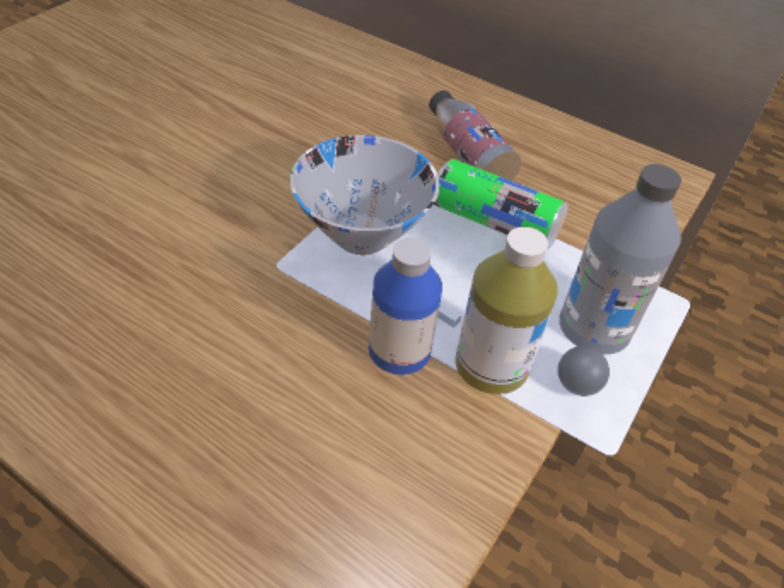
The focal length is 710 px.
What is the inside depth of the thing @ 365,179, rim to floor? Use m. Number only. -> 0.069
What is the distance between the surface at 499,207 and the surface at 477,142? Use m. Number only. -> 0.104
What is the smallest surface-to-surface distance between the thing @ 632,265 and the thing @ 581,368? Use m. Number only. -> 0.020
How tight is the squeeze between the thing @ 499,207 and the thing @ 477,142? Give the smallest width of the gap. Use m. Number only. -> 0.008
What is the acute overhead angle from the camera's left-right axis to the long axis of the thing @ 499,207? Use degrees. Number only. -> 29
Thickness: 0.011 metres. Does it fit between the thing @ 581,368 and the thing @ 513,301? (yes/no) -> Yes
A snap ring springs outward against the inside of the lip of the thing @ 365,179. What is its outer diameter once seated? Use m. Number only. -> 0.136
